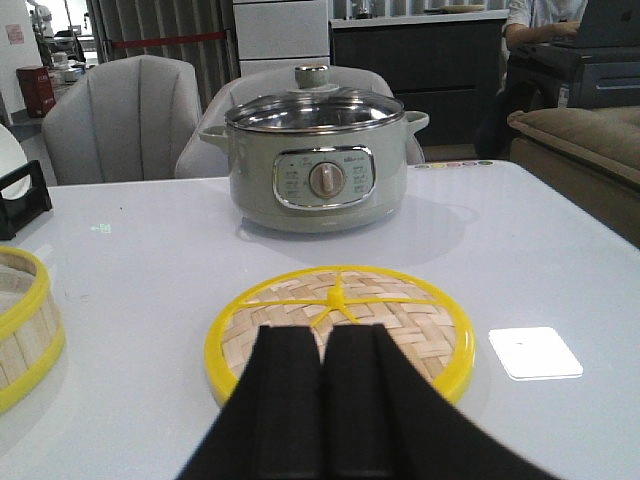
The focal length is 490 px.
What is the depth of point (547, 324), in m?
0.438
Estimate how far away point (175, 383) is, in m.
0.392
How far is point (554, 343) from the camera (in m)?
0.414
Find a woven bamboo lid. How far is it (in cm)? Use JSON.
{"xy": [323, 297], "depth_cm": 42.6}
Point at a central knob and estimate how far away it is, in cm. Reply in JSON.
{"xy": [327, 175], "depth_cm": 56.3}
